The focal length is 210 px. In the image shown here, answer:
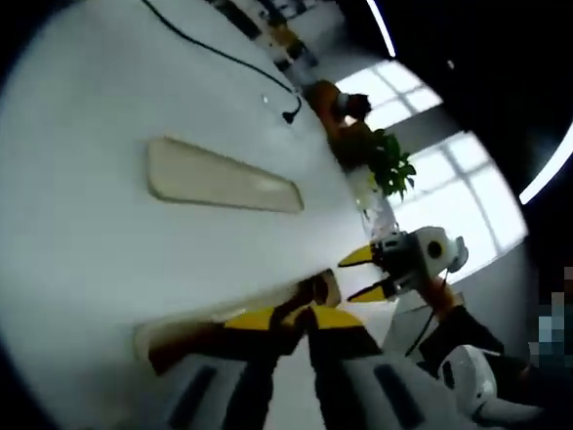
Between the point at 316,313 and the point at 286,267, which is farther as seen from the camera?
the point at 286,267

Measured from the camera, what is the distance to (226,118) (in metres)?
0.207

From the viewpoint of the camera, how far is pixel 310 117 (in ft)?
2.712

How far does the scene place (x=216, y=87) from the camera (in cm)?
21.4

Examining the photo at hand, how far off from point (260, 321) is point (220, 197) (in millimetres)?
97

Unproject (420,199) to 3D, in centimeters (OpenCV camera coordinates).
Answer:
(165.8, -19.3, 214.9)

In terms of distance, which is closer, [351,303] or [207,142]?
[207,142]

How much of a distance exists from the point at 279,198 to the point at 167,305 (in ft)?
0.569

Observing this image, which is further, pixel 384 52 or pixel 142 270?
pixel 384 52

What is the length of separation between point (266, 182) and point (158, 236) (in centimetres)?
14.6

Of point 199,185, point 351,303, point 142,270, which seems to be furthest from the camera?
point 351,303

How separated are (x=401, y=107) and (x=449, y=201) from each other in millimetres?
1605

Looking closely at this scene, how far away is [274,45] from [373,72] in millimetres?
2102

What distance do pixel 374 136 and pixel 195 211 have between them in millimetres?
1012

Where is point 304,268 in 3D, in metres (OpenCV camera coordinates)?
(0.018, 0.057, 0.212)

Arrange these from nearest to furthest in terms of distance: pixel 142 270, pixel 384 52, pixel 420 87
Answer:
pixel 142 270, pixel 420 87, pixel 384 52

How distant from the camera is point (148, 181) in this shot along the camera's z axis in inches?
3.91

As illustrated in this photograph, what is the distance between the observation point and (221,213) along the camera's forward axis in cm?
14.4

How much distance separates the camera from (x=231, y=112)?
22.3 cm

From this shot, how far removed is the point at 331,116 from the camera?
1151 mm

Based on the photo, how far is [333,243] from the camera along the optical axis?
1.089 feet

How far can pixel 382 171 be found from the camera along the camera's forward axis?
885 millimetres

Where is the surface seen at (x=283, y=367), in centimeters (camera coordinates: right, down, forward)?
(-0.3, 11.1, 11.9)
